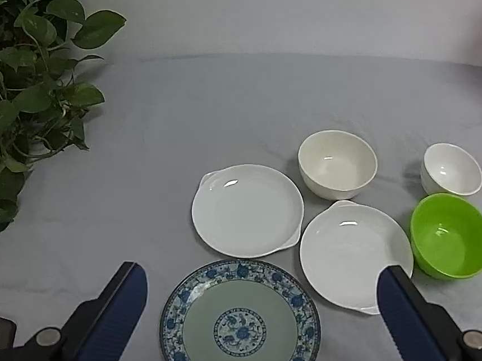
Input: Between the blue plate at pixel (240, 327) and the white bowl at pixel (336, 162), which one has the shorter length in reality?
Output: the white bowl
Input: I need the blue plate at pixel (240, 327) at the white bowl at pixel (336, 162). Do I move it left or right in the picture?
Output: right
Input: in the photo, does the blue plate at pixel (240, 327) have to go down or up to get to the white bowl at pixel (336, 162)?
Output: up
